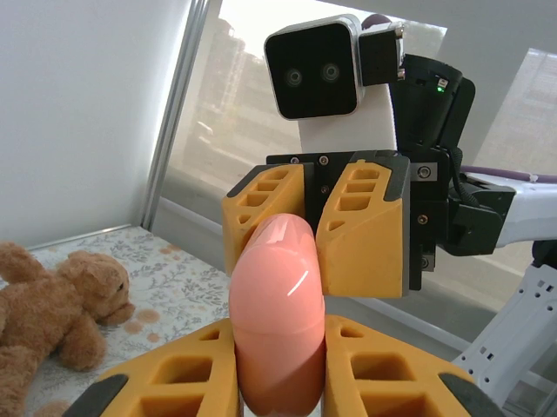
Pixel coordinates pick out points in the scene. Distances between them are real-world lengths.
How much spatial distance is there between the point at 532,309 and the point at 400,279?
0.39 m

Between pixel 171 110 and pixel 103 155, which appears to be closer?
pixel 103 155

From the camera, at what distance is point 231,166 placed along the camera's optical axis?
926 mm

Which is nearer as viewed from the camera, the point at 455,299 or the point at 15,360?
the point at 15,360

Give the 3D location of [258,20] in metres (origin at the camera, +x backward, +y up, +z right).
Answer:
(-0.840, 0.466, -0.041)

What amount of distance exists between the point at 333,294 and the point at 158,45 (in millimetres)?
874

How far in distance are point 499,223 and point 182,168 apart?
0.86 meters

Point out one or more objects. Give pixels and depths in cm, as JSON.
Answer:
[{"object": "black mount", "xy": [435, 208], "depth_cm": 16.1}, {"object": "green light", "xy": [439, 89], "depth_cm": 21.8}]

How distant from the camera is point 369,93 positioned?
0.17 metres

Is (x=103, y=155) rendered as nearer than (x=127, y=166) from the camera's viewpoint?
Yes

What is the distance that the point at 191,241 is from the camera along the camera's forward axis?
0.99m

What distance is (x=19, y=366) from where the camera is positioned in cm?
37.6

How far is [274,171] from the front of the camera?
0.16 m

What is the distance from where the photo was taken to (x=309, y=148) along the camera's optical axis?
18.4 cm

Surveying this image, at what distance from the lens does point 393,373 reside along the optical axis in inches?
2.69

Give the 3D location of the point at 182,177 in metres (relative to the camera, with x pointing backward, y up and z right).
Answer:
(-0.987, 0.090, -0.266)

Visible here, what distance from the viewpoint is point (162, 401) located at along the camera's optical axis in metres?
0.06

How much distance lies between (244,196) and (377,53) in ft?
0.29
